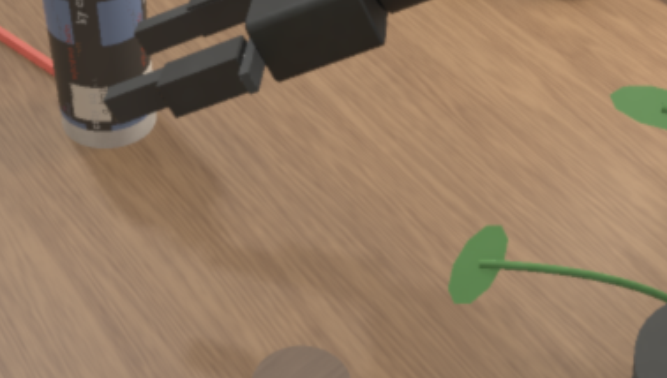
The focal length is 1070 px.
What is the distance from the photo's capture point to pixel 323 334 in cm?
63.5

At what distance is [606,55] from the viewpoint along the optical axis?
868 mm

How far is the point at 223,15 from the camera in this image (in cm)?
62.8

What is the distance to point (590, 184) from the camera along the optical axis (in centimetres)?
74.6

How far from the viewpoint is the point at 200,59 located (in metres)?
0.565
